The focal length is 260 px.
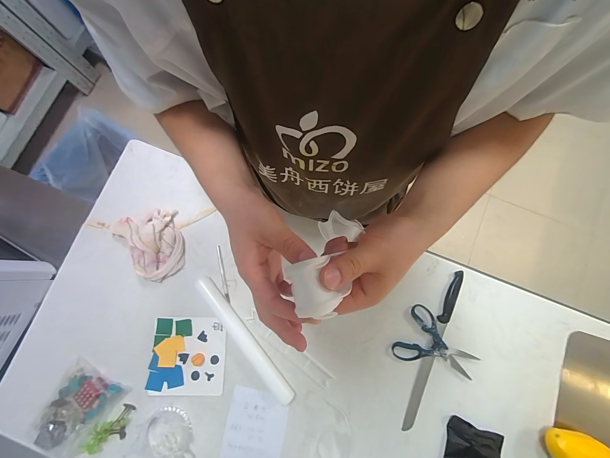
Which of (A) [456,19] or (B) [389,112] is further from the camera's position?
(B) [389,112]

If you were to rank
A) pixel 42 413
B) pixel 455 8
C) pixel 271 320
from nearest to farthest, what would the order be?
1. pixel 455 8
2. pixel 271 320
3. pixel 42 413

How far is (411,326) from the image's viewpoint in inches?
23.34

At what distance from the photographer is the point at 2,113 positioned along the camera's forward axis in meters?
1.29

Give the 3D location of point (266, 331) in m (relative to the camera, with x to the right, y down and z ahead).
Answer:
(-0.090, 0.239, 0.608)

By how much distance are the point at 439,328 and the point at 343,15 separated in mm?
623

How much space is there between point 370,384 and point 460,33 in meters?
0.63

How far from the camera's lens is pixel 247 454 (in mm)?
567

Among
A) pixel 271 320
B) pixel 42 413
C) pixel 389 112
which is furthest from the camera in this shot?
pixel 42 413

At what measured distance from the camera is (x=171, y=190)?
663 mm

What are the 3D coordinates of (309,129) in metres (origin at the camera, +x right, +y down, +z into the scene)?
(0.004, -0.102, 0.268)

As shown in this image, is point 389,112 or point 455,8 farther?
point 389,112

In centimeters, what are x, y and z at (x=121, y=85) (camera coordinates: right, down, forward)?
(-23.2, -18.1, 32.8)

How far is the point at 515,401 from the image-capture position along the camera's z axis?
0.57 m

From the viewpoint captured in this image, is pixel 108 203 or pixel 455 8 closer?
pixel 455 8

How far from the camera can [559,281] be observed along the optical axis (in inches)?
54.73

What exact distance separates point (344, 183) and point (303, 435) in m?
0.56

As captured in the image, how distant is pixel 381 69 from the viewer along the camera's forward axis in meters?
0.20

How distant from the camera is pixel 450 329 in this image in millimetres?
590

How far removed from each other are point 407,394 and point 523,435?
0.25 metres

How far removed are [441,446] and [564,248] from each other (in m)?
1.48

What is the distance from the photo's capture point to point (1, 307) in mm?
552

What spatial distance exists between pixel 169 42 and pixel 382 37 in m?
0.18
